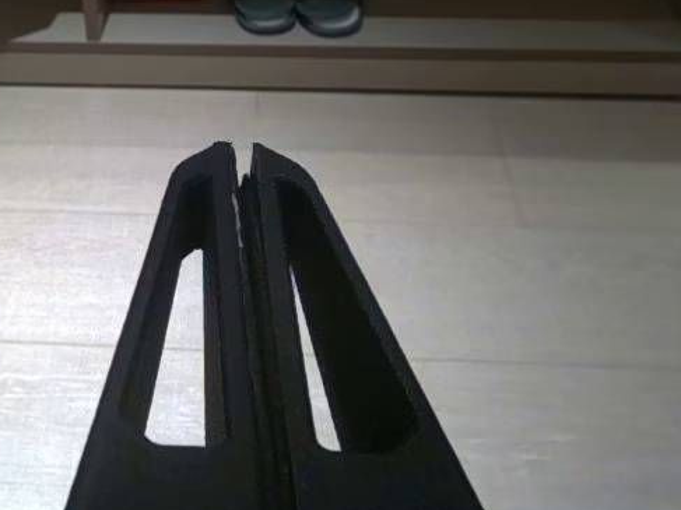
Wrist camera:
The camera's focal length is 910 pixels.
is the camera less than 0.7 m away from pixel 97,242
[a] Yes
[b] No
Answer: [b]
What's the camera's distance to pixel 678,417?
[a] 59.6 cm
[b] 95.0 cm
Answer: [b]
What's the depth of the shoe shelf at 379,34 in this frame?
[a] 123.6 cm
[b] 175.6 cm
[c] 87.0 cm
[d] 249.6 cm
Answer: [a]
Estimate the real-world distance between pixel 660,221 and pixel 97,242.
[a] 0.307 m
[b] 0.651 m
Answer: [b]
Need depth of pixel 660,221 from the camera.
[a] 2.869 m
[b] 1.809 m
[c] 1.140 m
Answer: [c]
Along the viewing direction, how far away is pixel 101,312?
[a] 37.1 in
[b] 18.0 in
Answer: [a]
